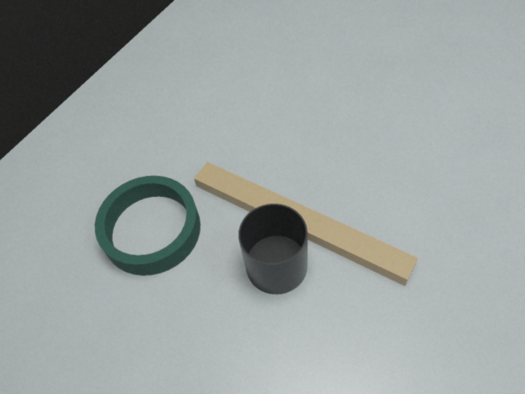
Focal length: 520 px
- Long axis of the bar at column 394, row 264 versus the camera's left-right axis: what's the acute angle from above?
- 31°
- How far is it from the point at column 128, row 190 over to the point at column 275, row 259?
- 0.16 meters
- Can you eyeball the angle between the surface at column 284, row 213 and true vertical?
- 0°
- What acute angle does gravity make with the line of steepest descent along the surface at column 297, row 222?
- 0°
